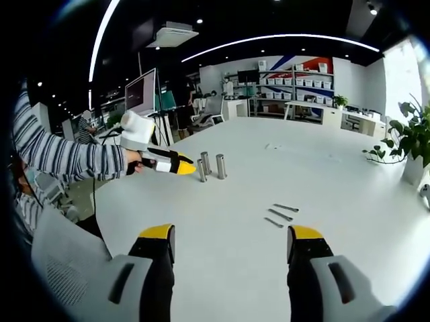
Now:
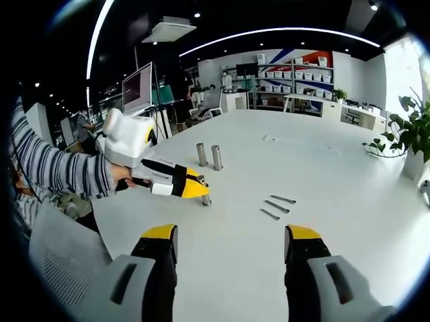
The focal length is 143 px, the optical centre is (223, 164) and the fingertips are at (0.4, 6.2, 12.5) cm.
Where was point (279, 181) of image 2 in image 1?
[282, 190]
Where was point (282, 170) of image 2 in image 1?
[284, 178]
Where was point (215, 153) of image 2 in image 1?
[219, 162]
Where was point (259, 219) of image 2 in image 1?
[263, 227]
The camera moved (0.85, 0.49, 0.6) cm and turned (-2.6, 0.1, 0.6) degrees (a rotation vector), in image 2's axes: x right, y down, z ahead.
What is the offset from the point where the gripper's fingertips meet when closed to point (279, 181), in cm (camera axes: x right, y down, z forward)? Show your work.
Match in image 1: (282, 190)
Lens distortion: small
Without the rotation = (282, 190) rotated by (2.6, -0.1, -0.6) degrees = (282, 183)
Shift in x = 282 - 279 = 3 px, too small to triangulate
Depth ≈ 30.7 cm
Right of the camera ≈ 12.8 cm
Down from the camera ≈ 3.9 cm
From the fingertips = (right, down, depth) - fingertips = (12.8, 3.9, 30.7) - (0.4, 6.2, 12.5) = (12.4, -2.3, 18.2) cm
Is that point where the fingertips would close? no
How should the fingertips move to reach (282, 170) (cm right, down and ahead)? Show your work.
Match in image 1: (284, 178)
Lens distortion: small
Without the rotation = (284, 178) rotated by (2.6, -0.1, -0.6) degrees = (284, 171)
Shift in x = 284 - 282 = 2 px, too small to triangulate
Depth ≈ 34.2 cm
Right of the camera ≈ 15.0 cm
Down from the camera ≈ 1.5 cm
From the fingertips = (right, down, depth) - fingertips = (15.0, 1.5, 34.2) - (0.4, 6.2, 12.5) = (14.6, -4.7, 21.7) cm
Is that point where the fingertips would close? no
